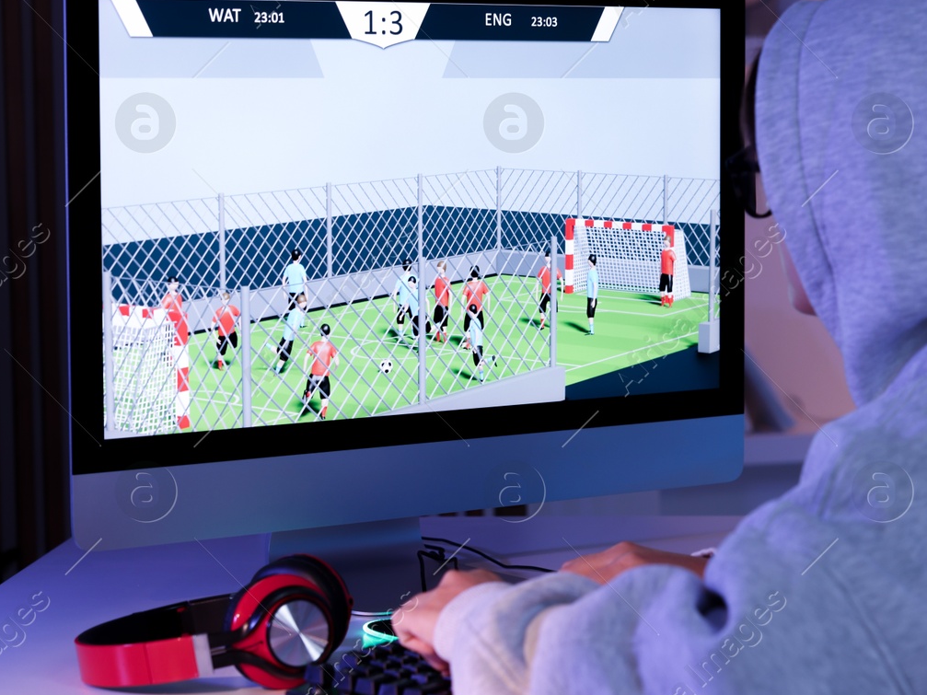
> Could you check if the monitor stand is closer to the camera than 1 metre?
no
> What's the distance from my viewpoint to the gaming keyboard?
1.40 metres
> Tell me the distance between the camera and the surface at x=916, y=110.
1.30 metres
